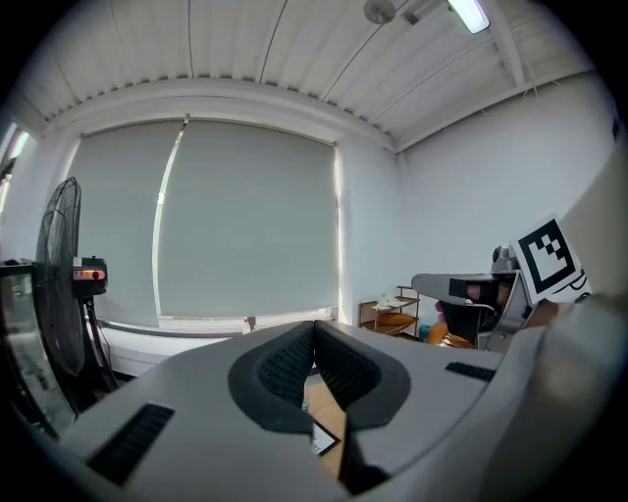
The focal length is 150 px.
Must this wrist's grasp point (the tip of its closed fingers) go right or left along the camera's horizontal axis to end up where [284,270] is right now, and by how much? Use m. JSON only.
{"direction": "left", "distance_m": 0.342}

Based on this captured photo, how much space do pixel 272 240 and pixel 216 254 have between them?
0.573 m

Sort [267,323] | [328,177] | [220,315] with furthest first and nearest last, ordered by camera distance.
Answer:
[328,177]
[267,323]
[220,315]

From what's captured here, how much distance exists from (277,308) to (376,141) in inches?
111.10

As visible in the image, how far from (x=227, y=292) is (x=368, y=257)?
1611 millimetres

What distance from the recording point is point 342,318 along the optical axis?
5.572 feet

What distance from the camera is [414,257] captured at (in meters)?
2.124

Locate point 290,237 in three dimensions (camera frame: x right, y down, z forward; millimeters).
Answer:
(-269, -123, 1601)

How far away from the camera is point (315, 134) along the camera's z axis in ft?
5.850

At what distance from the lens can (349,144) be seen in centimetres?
180.5

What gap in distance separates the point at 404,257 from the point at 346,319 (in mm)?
1321

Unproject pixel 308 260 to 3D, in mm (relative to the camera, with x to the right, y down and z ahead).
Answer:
(-79, 129, 1667)

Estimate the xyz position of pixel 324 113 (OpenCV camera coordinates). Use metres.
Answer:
(0.115, -1.789, 1.543)

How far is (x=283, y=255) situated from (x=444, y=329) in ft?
6.257

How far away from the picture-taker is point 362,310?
63.56 inches

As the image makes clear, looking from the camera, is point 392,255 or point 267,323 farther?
point 392,255

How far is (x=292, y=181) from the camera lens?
165.2cm

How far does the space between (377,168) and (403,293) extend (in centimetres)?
194.2

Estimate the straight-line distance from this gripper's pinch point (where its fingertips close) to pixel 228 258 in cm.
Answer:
147.9

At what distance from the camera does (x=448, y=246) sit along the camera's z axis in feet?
5.457

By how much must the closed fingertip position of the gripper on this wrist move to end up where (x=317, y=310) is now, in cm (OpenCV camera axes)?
(1.6, 74.7, 173.4)

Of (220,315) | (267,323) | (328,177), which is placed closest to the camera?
(220,315)

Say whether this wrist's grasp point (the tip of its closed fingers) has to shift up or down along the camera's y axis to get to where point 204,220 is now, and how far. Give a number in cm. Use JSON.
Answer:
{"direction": "up", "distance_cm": 33.6}

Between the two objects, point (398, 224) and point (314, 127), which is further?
point (398, 224)

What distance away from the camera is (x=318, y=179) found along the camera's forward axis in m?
1.802

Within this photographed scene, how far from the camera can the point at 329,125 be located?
1678 mm

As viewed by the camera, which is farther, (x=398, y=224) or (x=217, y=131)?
(x=398, y=224)
